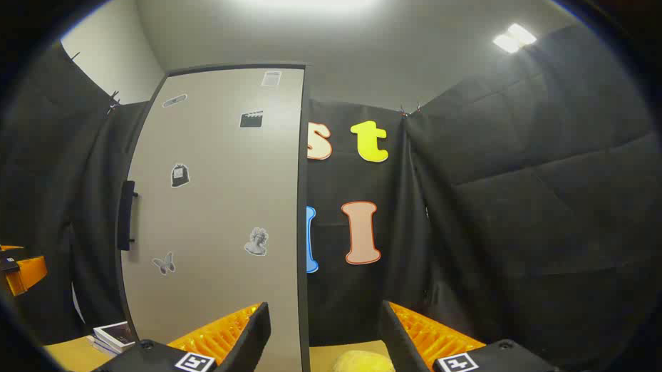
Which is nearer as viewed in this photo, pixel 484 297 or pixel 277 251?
pixel 277 251

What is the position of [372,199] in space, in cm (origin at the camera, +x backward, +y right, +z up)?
(-111.6, 20.6, -7.6)

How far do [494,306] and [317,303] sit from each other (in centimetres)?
81.2

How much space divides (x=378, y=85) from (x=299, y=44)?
34.02 inches

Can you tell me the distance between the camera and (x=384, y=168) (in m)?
1.157

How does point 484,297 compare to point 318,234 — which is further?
point 318,234

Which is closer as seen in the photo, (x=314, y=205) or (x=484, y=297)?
(x=484, y=297)

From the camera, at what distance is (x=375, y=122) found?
4.101 feet

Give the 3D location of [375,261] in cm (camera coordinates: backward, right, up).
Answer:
(-101.5, 21.8, -40.7)

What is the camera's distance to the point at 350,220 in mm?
1081

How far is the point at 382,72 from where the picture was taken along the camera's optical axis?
1562 mm

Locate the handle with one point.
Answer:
[126, 215]

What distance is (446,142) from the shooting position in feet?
2.367

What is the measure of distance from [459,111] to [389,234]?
671mm

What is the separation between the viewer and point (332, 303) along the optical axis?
0.962 m

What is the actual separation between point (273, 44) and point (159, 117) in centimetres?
180.2

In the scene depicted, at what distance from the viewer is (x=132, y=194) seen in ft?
1.039

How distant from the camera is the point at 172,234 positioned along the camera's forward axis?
0.328 meters
